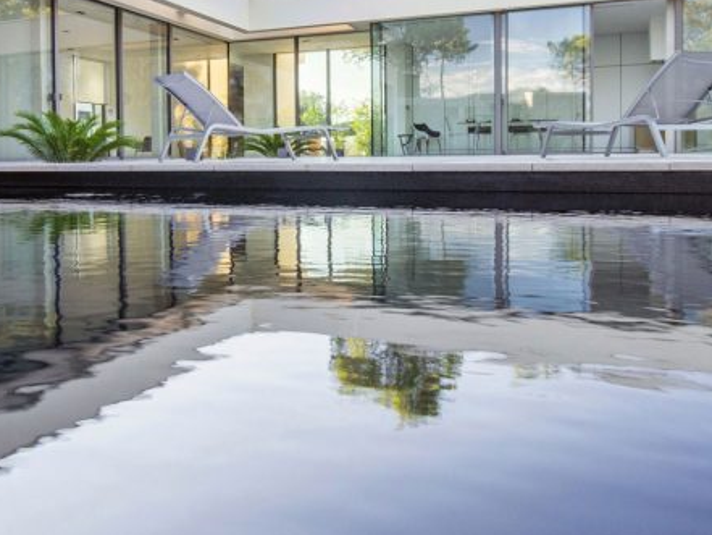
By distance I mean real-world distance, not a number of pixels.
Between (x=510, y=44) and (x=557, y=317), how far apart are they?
12276 mm

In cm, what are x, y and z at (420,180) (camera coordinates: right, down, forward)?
(44, -61, 526)

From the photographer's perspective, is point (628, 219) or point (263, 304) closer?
point (263, 304)

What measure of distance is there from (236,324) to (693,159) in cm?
463

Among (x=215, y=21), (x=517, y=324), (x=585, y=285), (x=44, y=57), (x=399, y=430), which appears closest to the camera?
(x=399, y=430)

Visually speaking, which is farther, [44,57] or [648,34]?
[648,34]

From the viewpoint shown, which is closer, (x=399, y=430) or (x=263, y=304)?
(x=399, y=430)

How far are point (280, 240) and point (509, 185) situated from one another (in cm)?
259

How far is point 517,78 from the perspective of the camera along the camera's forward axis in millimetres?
12981

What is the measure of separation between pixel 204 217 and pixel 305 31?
11561 mm

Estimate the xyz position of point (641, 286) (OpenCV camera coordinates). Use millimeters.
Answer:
(671, 39, 1888)

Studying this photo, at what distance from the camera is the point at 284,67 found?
16.0m

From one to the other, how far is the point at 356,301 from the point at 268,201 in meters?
4.02

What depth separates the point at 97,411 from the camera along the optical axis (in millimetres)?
919

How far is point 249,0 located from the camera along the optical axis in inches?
565

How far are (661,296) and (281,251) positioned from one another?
1.21m

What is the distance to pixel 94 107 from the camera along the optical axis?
11.8 meters

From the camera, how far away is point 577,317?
5.01 ft

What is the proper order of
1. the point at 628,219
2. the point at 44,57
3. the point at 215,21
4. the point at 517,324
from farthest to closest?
the point at 215,21 → the point at 44,57 → the point at 628,219 → the point at 517,324

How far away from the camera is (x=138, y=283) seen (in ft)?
6.07

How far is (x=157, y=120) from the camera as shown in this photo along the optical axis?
13400 mm

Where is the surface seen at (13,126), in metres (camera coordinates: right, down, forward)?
(-4.60, -1.87, 9.76)

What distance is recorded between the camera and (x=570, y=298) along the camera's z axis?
173 cm
